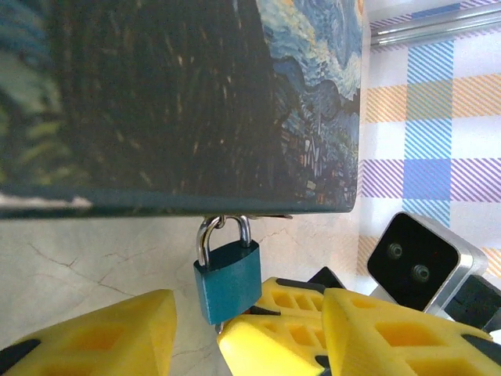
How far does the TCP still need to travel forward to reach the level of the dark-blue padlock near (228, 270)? Roughly 1.4 cm ahead of the tips.
